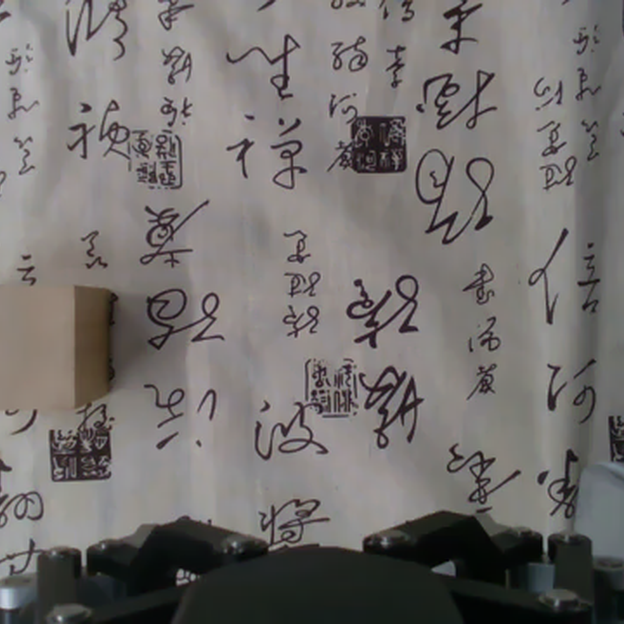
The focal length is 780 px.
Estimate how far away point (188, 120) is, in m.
0.421
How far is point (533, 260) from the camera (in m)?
0.422
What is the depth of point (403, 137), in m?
0.423
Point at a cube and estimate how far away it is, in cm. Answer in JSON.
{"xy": [25, 330], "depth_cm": 36.1}
